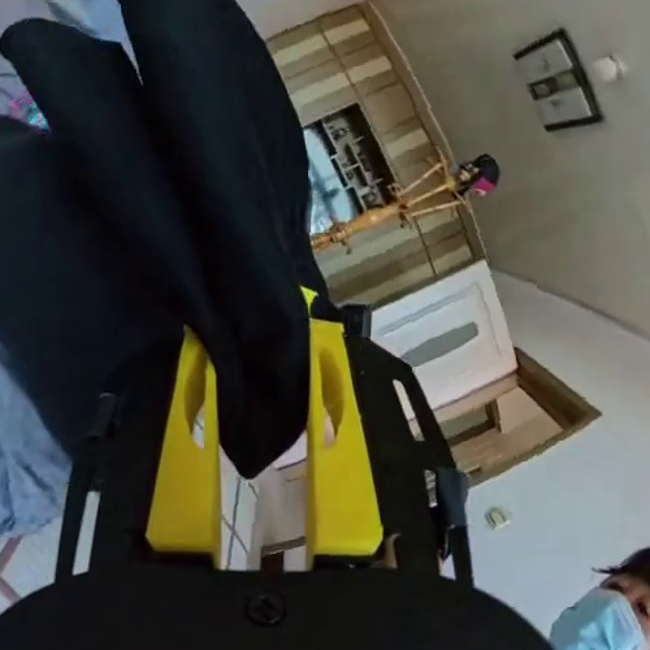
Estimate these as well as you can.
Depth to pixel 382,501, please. ~7.3 centimetres
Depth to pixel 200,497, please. ~6.6 centimetres
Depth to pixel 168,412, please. ~8.3 centimetres
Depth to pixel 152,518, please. ~6.1 centimetres
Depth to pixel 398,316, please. ~291.1 centimetres
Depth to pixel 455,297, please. ~287.7 centimetres
